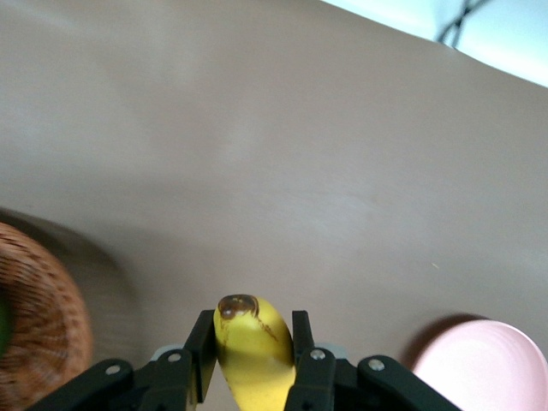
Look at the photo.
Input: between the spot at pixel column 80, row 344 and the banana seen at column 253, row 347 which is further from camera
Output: spot at pixel column 80, row 344
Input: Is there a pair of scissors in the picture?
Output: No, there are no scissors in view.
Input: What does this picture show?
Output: A black gripper is around a yellow banana above a plain greyish surface, with part of a brown wicker basket on the left and a pink round object on the right.
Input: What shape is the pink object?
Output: Round
